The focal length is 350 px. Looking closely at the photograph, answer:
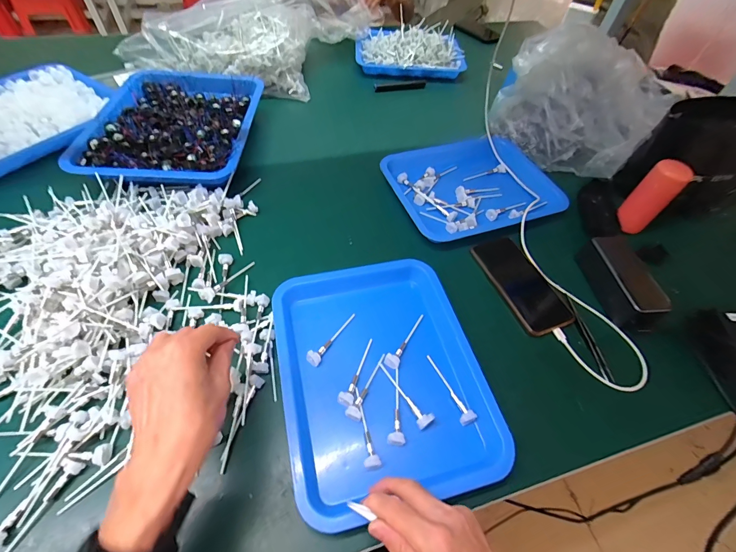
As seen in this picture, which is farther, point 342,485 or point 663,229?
point 663,229

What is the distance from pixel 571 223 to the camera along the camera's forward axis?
633 millimetres

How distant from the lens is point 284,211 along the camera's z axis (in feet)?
1.956

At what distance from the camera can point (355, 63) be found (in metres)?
0.910

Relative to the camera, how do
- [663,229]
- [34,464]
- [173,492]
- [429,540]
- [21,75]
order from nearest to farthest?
1. [173,492]
2. [429,540]
3. [34,464]
4. [663,229]
5. [21,75]

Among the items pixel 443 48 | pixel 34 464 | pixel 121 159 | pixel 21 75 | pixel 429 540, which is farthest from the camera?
pixel 443 48

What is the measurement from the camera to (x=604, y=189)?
0.667 meters

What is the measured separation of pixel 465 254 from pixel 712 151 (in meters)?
0.488

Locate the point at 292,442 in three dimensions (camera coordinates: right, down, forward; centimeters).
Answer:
(-7.5, 16.6, 34.8)

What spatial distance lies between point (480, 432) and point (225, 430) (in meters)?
0.276

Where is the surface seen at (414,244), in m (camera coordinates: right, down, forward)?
(0.076, -0.051, 0.566)

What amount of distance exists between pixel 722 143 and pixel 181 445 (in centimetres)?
85.9

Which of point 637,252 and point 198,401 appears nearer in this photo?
point 198,401

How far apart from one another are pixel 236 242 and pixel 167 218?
0.096 m

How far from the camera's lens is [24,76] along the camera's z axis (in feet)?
2.410

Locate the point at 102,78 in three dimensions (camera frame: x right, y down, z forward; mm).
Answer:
(-598, -444, 786)

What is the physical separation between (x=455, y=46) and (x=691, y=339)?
0.886 metres

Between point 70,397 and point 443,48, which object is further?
point 443,48

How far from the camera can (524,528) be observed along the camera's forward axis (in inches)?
38.31

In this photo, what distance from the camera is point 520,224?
567 mm

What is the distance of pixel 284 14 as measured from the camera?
0.816m

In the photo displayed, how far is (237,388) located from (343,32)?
95.6cm

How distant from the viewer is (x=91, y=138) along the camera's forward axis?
579 millimetres
